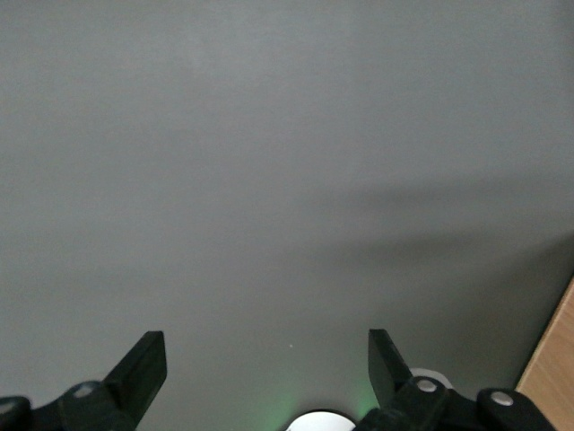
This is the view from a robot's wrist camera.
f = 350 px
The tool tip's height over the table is 36 centimeters.
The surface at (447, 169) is 0 centimeters above the table.
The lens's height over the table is 50 centimeters.
